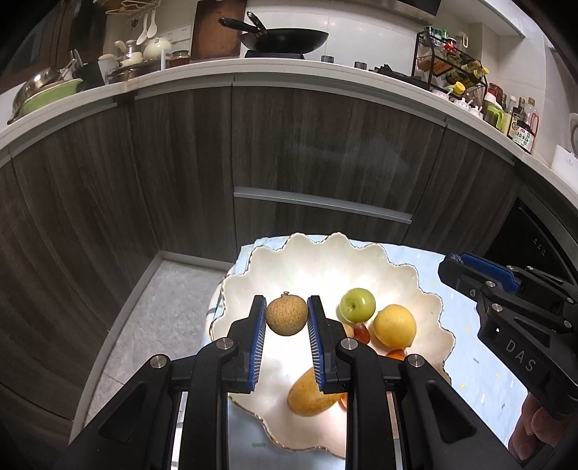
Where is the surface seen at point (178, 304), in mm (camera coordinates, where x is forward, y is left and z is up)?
(809, 442, -237)

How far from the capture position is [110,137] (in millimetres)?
458

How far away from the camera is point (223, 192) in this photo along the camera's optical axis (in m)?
0.676

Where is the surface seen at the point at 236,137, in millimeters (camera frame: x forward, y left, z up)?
(554, 139, 301)

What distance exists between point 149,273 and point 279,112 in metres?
0.824

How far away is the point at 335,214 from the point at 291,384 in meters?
0.550

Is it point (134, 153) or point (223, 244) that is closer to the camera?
point (134, 153)

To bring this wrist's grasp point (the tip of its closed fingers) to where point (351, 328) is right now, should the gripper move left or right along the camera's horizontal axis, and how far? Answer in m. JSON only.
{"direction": "right", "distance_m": 0.080}

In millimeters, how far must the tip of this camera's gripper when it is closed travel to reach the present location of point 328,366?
63

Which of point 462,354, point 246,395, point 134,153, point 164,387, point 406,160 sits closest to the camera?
point 164,387

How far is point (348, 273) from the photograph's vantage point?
324 mm

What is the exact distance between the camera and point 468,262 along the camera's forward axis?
0.422ft

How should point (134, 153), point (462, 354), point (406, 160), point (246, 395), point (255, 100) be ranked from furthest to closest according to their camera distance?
point (134, 153) → point (406, 160) → point (255, 100) → point (462, 354) → point (246, 395)

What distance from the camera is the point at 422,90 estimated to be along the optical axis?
0.371 meters

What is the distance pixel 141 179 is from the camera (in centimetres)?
66.3

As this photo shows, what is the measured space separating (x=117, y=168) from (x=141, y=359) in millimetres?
671

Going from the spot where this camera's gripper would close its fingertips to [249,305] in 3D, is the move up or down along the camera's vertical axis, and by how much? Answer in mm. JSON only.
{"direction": "down", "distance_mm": 36}

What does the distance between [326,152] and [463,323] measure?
0.519 meters

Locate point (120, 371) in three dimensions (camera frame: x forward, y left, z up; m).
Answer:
(0.543, 0.610, -0.458)

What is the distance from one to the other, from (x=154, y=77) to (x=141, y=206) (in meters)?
0.487

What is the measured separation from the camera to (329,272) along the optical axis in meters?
0.323

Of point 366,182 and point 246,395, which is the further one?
point 366,182

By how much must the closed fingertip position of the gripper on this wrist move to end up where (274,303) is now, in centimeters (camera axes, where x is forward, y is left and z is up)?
(-2.0, 0.6, 0.5)

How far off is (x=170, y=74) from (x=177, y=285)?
806 mm

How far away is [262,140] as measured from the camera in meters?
0.553

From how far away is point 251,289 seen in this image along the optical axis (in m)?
0.264

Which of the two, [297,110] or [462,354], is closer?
[462,354]
